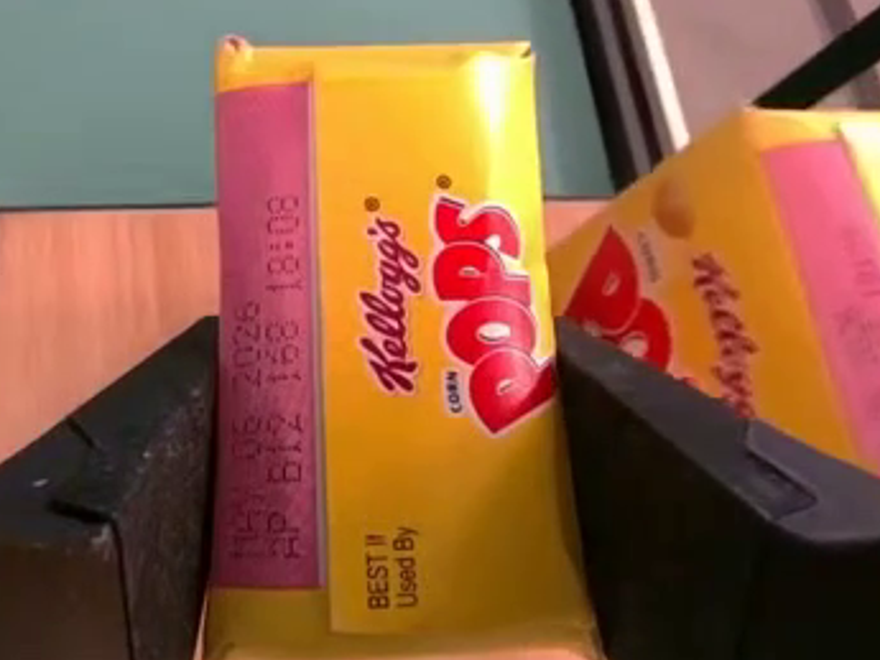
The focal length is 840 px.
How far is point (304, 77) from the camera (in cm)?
9.6
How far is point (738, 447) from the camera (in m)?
0.070
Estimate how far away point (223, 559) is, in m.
0.084
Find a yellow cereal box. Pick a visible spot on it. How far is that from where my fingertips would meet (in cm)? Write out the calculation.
Where the fingertips would meet: pixel (401, 361), depth: about 10.9 cm
Yellow cereal box: pixel (396, 551), depth: about 8.1 cm
Ahead = object depth - fingertip depth = 8.1 - 10.9 = -2.8 cm
Right of the fingertips: about -0.3 cm
Down from the fingertips: about 1.4 cm
Distance = sqrt(ahead^2 + right^2 + down^2) = sqrt((-2.8)^2 + (-0.3)^2 + 1.4^2) = 3.1 cm
